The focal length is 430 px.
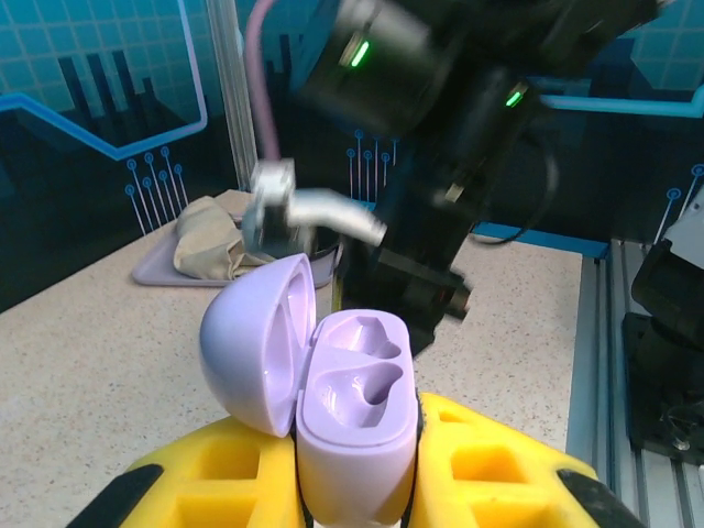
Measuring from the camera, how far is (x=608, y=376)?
1.497ft

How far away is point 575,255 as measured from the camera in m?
0.657

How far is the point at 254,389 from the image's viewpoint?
0.061 meters

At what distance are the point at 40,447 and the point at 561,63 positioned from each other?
514 millimetres

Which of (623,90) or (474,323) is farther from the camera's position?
(623,90)

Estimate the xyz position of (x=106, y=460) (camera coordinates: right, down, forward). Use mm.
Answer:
(-224, 179, 386)

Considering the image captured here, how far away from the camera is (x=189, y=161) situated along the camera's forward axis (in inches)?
32.63

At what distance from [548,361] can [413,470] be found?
46.1 centimetres

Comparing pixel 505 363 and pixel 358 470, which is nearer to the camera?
pixel 358 470

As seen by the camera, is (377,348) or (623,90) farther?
(623,90)

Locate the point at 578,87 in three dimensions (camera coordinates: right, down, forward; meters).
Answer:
(0.330, -0.257, 0.619)

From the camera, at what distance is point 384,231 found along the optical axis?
0.235 meters

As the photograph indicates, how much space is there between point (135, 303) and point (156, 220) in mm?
246

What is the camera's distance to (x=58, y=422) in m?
0.422

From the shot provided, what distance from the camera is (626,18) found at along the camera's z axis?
189mm

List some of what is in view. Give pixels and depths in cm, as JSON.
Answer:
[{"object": "lavender charging case", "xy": [354, 402], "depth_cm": 7.4}]

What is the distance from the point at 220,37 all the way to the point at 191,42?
0.062m

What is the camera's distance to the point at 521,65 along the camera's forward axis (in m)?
0.200
